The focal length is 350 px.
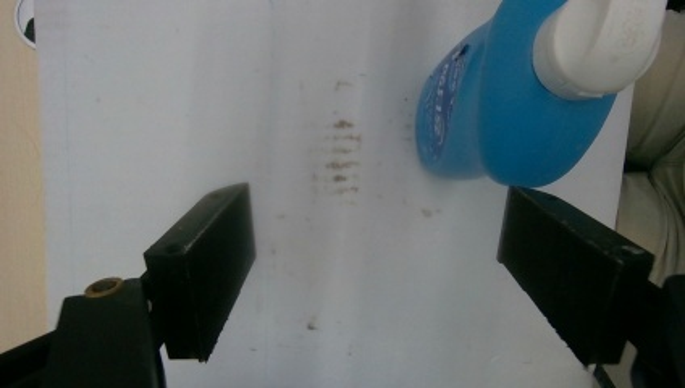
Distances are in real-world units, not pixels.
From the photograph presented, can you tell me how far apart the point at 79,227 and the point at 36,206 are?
0.060 m

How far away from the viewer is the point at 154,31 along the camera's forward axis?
0.292m

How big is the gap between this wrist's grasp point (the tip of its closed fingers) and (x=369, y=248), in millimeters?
196

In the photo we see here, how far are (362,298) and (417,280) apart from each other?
0.166 feet

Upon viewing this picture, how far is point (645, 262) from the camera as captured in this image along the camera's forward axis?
2.55 inches

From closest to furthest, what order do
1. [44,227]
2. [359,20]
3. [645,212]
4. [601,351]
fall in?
[601,351] < [359,20] < [44,227] < [645,212]

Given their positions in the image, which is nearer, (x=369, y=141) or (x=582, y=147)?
(x=582, y=147)

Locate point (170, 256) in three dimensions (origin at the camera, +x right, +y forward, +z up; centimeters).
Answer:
(-3.3, 6.7, -1.2)

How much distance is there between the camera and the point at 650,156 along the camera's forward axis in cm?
44.8

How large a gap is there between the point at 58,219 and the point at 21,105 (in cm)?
11.3

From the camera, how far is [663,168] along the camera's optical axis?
0.436 metres

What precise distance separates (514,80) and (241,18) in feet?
0.794

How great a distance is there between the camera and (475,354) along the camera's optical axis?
12.27 inches

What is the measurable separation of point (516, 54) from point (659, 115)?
428mm

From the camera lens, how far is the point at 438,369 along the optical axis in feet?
1.030

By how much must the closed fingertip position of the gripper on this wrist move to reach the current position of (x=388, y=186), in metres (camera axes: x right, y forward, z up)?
(0.029, 0.186, 0.014)

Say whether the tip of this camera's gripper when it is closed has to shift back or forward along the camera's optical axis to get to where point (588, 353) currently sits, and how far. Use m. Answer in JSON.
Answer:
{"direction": "back", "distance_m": 0.039}

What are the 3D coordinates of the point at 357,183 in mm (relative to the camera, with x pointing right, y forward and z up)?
(13, 300, 9)

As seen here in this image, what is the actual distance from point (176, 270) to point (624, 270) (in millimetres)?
85

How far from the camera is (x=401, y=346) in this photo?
313mm

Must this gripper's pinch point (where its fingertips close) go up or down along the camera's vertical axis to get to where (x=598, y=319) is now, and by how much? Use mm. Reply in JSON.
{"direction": "down", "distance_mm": 18}

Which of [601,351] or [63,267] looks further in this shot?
[63,267]

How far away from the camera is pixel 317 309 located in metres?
0.312

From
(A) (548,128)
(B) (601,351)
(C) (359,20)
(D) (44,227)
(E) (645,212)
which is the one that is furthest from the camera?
(E) (645,212)

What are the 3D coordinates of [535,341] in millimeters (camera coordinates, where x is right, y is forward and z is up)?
(171, 309, -131)

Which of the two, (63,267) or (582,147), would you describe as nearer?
(582,147)

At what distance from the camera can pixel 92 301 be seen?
6.3 centimetres
